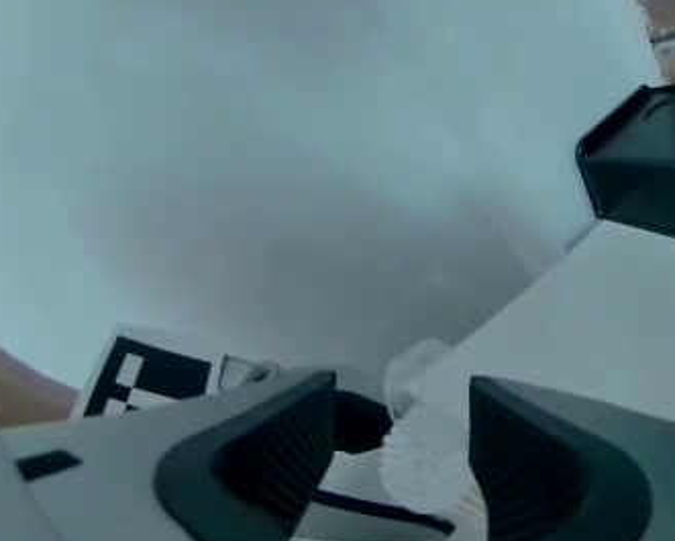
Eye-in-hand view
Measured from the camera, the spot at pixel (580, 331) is 180 millimeters away.
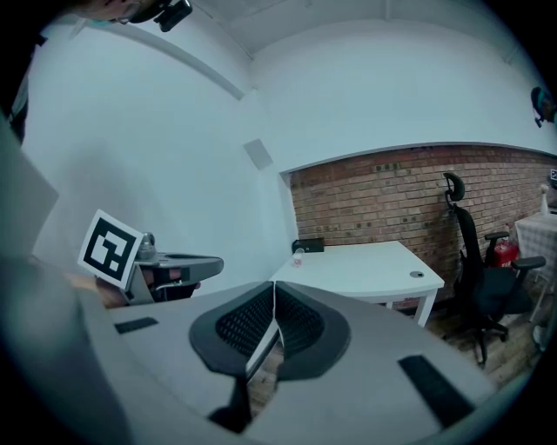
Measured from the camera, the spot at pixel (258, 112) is 971 millimeters away.
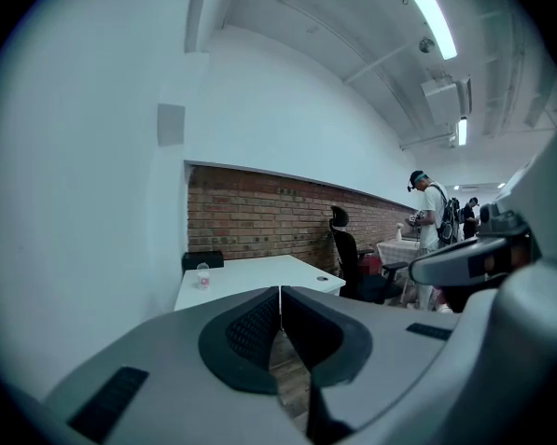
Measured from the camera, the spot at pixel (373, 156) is 1671 millimeters away.
